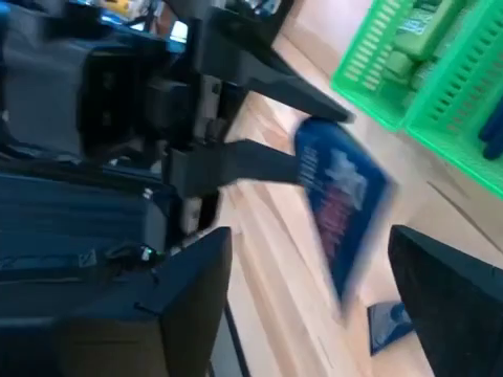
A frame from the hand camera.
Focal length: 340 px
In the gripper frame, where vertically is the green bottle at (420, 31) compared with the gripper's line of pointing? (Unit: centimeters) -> Up by 7.8cm.
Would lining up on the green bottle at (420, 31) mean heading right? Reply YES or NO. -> YES.
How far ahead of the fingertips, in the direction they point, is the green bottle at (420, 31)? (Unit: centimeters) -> About 21.8cm.
